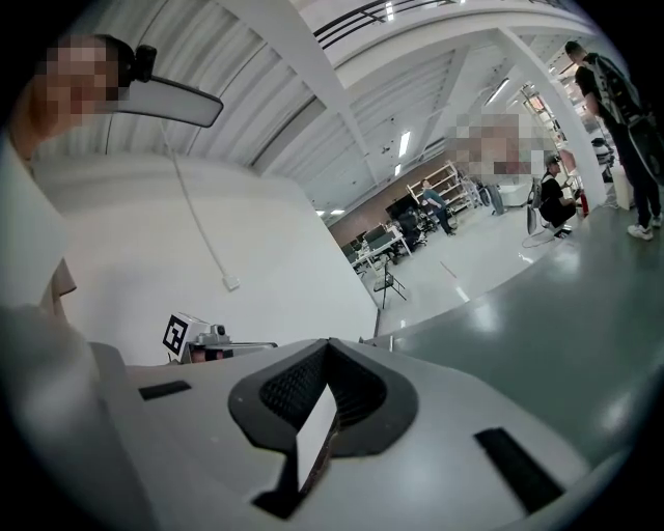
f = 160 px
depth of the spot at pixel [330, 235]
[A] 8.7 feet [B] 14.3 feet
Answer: [A]
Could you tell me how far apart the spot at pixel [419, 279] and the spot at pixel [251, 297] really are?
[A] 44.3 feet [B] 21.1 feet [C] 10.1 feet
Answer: [C]
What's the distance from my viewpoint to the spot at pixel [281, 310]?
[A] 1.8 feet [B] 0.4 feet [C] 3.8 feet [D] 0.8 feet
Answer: [C]
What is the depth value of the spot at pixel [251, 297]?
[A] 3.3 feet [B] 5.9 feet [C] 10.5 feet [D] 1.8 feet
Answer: [A]
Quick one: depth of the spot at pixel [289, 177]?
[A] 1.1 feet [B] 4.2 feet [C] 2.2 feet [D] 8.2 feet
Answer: [D]
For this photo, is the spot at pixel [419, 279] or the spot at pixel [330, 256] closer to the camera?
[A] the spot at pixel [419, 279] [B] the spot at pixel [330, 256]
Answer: [B]
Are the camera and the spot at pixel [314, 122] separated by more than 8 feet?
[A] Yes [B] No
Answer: [B]
